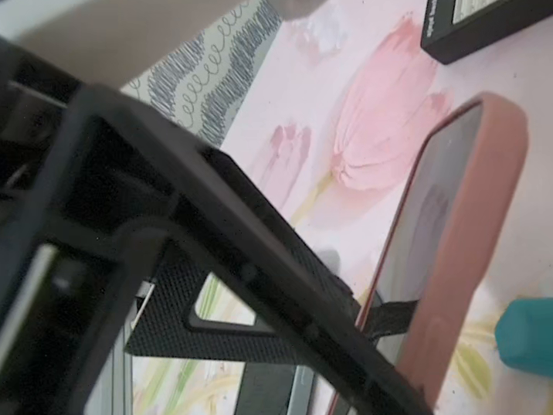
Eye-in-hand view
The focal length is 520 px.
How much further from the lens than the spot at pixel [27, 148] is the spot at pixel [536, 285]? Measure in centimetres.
7.2 cm.

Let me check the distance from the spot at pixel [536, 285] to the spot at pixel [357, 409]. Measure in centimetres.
11.6 cm.

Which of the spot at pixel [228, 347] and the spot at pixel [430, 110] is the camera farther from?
The spot at pixel [430, 110].

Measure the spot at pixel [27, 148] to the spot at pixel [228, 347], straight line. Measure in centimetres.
9.5 cm.

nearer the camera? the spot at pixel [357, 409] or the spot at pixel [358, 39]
The spot at pixel [357, 409].

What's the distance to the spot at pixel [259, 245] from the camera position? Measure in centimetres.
8.7 cm.

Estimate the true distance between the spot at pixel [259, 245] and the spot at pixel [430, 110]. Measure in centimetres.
20.7 cm.

